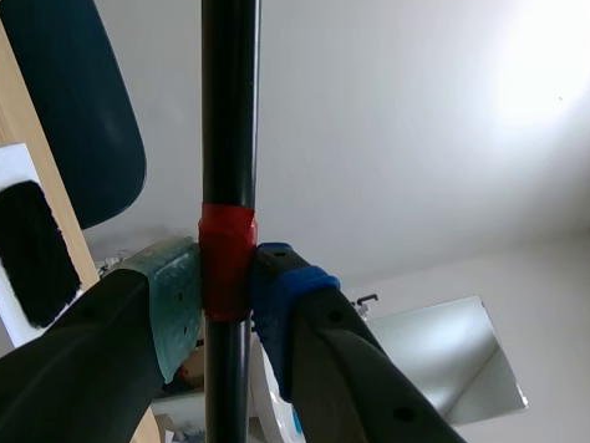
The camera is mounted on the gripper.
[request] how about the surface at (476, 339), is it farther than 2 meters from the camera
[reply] Yes
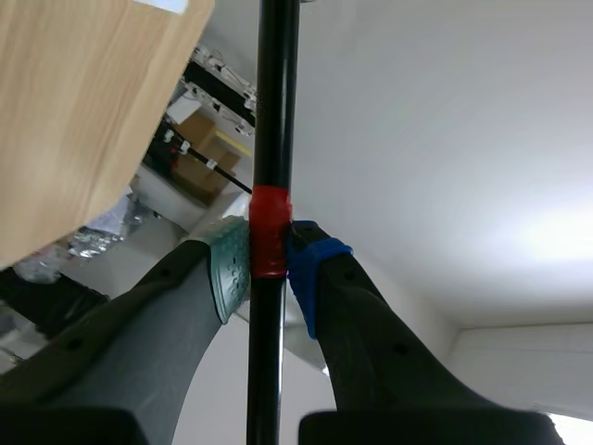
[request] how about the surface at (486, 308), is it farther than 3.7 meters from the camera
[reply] No
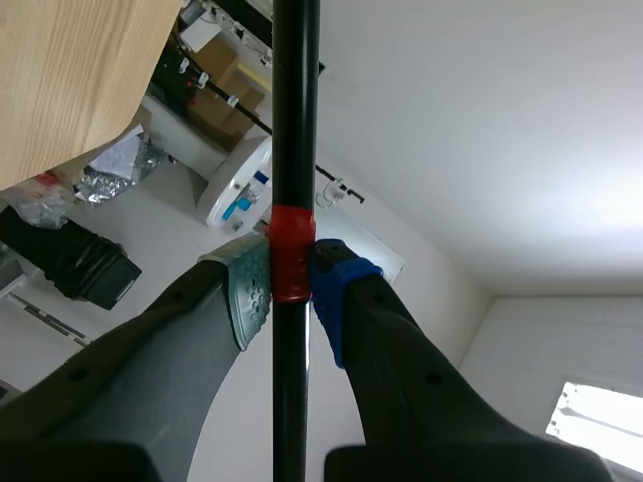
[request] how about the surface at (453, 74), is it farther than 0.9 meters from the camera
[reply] Yes
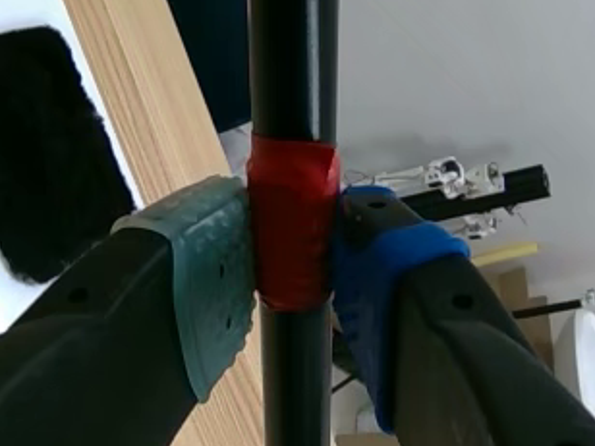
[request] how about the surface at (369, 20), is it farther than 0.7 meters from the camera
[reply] Yes
